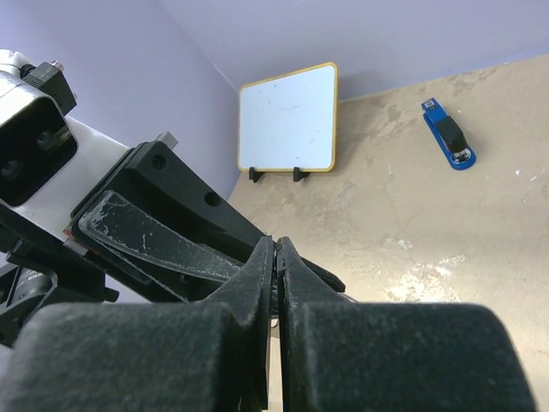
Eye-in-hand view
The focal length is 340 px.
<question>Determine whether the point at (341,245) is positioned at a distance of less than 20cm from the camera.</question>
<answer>no</answer>
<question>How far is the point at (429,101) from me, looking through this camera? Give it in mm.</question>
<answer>From where the picture was taken, the point at (429,101) is about 586mm away.</answer>
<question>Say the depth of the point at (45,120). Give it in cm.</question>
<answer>Along the camera's viewing axis, the point at (45,120) is 13.8cm out.</answer>
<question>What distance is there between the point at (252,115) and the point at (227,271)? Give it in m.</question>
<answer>The straight-line distance between the point at (252,115) and the point at (227,271) is 0.708m.</answer>
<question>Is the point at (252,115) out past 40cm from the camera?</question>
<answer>yes</answer>
